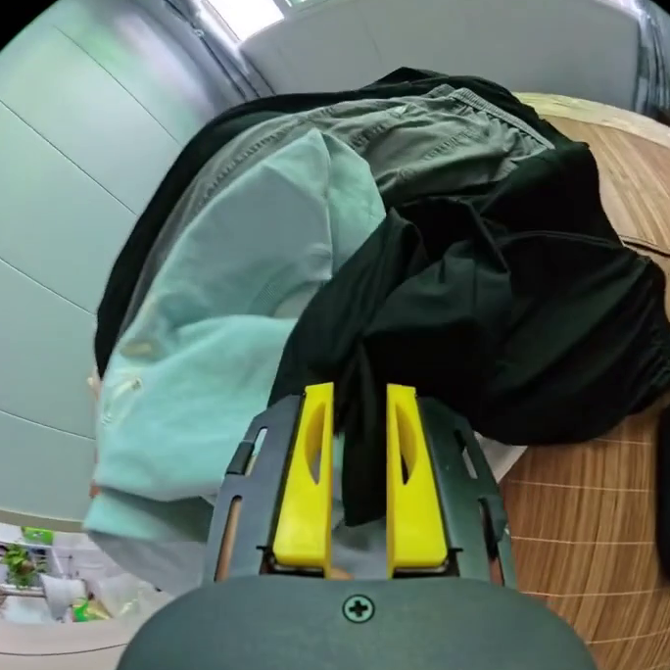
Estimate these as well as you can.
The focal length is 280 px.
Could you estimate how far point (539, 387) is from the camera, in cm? Its depth is about 21.7 cm.
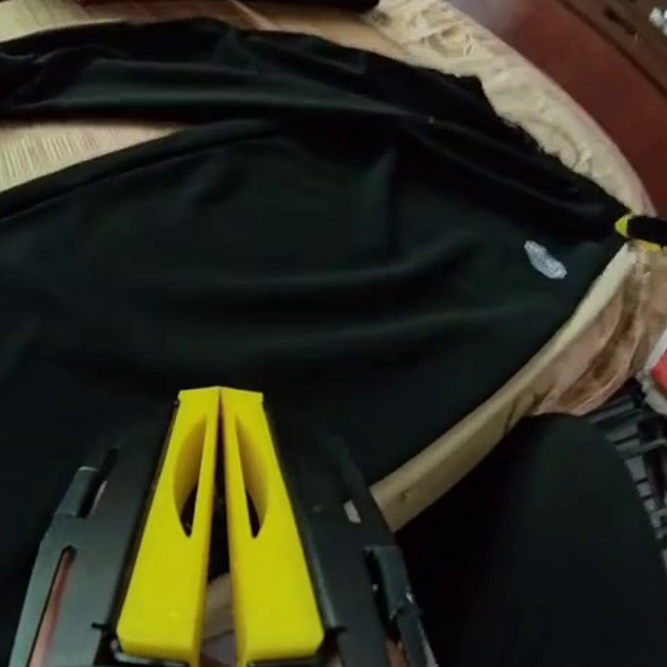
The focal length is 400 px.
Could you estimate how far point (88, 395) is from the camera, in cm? Its depth is about 15.4 cm.
